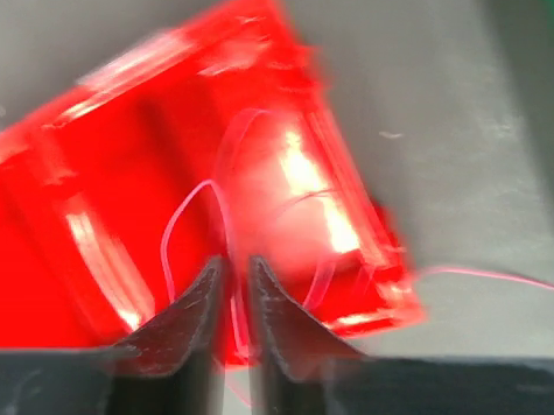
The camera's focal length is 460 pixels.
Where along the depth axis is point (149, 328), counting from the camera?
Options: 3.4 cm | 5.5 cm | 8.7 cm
8.7 cm
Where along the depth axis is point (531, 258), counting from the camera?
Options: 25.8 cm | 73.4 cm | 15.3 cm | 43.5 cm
25.8 cm
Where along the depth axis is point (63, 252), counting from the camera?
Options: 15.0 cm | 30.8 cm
30.8 cm
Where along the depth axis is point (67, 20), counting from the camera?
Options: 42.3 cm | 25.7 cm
25.7 cm
